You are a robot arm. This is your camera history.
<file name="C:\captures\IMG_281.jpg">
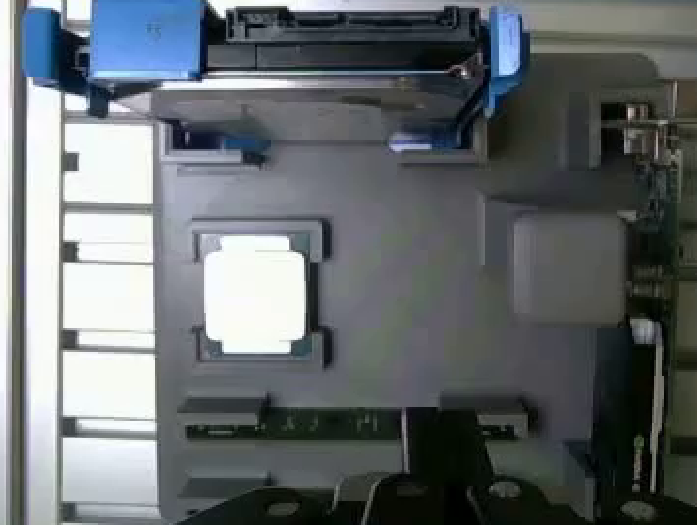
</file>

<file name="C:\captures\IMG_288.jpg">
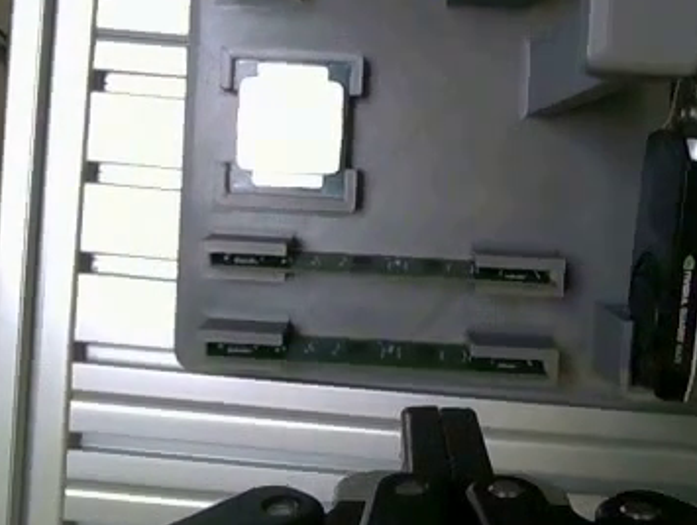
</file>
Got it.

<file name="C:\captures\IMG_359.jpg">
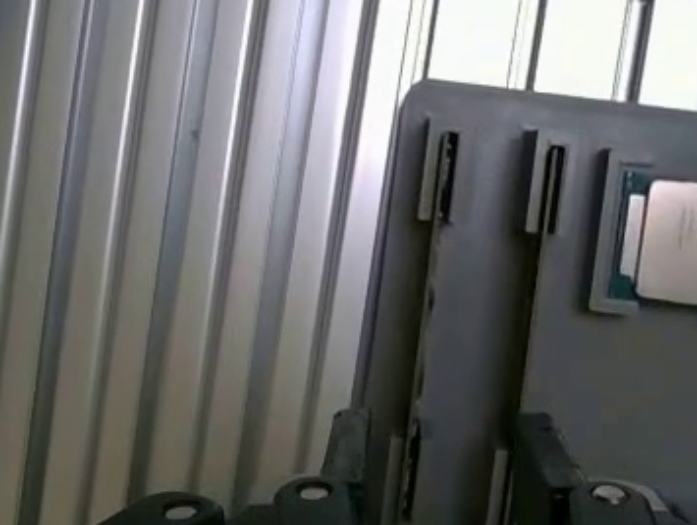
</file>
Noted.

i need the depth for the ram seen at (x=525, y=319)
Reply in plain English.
I'd estimate 28 centimeters.
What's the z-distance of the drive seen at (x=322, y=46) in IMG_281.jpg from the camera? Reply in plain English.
18 centimeters from the camera.
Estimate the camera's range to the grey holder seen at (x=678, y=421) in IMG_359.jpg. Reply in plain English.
Approximately 28 centimeters.
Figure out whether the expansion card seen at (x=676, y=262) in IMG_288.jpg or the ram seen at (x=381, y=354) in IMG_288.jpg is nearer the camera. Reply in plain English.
It's the expansion card.
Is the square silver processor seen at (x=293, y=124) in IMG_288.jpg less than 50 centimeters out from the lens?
Yep
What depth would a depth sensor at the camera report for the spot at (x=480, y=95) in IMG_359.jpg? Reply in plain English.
28 centimeters, roughly.
